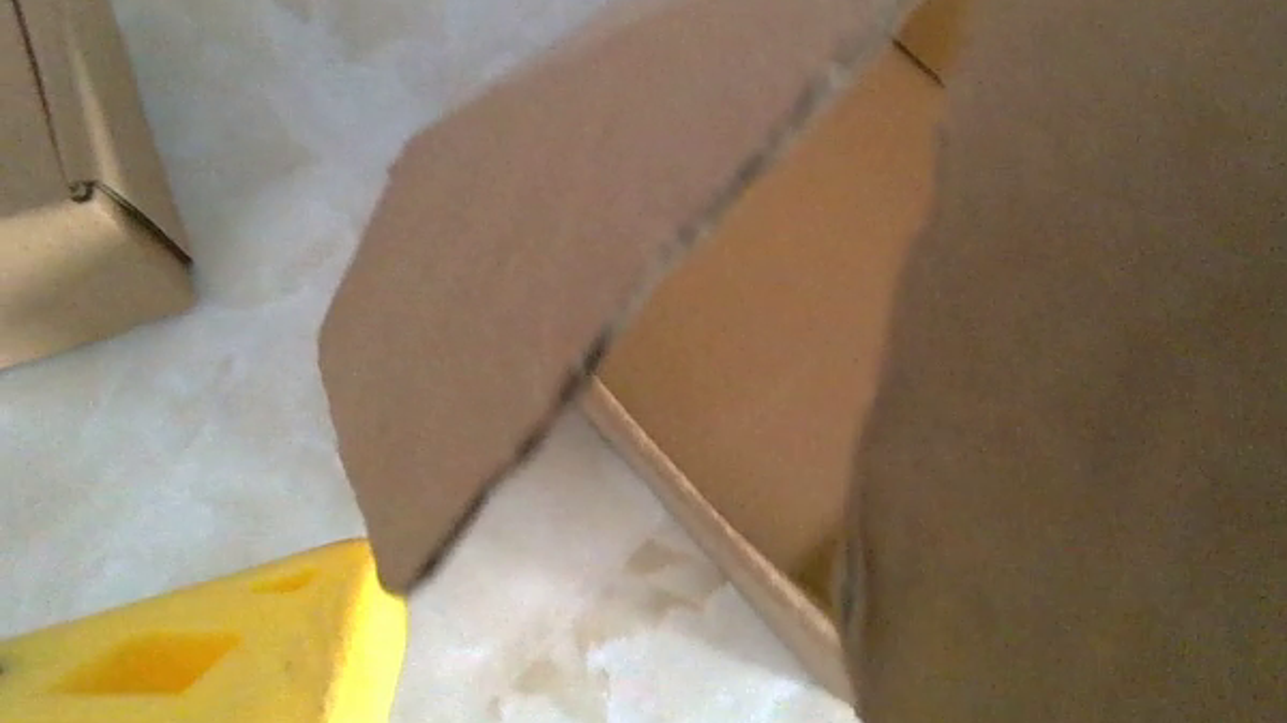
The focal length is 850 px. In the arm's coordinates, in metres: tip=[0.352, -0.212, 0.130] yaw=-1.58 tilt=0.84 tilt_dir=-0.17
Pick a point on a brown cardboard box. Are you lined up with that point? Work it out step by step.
Brown cardboard box: pixel (93, 239)
Where the gripper would land if it went straight down: (594, 595)
Gap right in the picture ≈ -0.107 m
Gap up in the picture ≈ 0.066 m
Picture right, in the arm's axes = (cos(yaw), sin(yaw)) = (cos(-1.58), sin(-1.58)) = (-0.009, -1.000)
Picture up, in the arm's axes = (-sin(yaw), cos(yaw)) = (1.000, -0.009)
Move = gap right · picture right + gap up · picture up = -0.107 · (-0.009, -1.000) + 0.066 · (1.000, -0.009) = (0.067, 0.106) m
Target = tip + move = (0.352, -0.212) + (0.067, 0.106) = (0.419, -0.106) m
Length of the move = √(0.067² + 0.106²) = 0.125 m
Lined up (within 0.02 m)? 0.125 ≥ 0.02, so no
